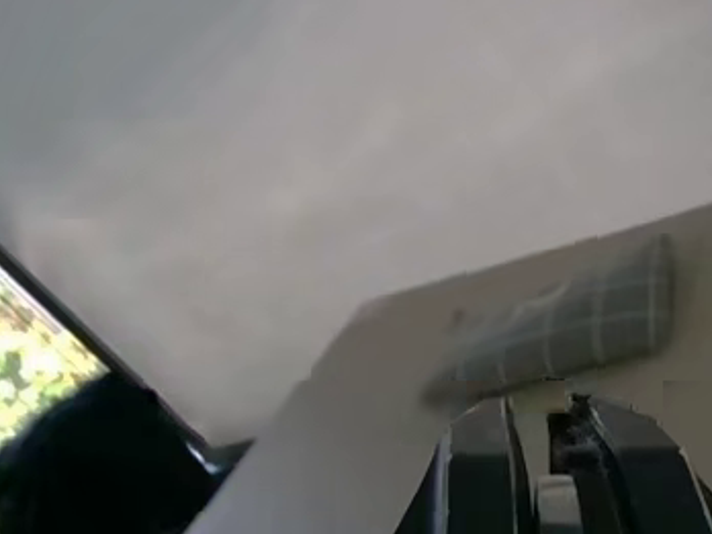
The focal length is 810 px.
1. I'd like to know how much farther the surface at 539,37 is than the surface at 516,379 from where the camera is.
My estimate is 24.9 centimetres.
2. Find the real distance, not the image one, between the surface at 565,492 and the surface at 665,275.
About 53.5 centimetres.
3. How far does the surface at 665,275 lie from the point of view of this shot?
It's roughly 56.6 centimetres from the lens.
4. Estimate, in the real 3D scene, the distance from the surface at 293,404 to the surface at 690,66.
It's about 53.9 centimetres.
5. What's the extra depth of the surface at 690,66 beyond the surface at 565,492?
Roughly 70.8 centimetres.
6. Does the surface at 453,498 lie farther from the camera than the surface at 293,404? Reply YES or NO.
NO
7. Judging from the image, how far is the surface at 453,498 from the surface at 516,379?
approx 54.3 centimetres
